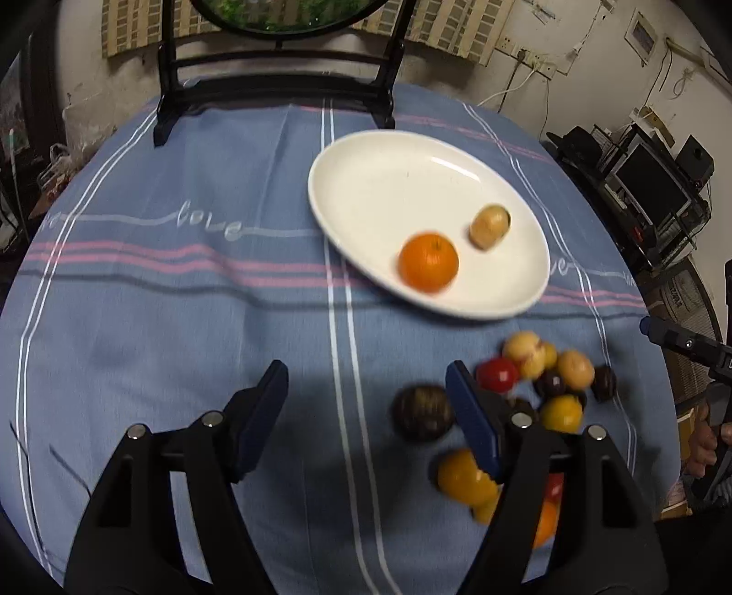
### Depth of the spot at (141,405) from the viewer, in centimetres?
Estimated at 12.8 cm.

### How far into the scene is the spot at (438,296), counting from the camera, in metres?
It's 0.220 m away.

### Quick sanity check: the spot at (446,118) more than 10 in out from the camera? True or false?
true

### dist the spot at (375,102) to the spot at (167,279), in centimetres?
Somewhere around 39.6 cm.

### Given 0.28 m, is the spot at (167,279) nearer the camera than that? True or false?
true

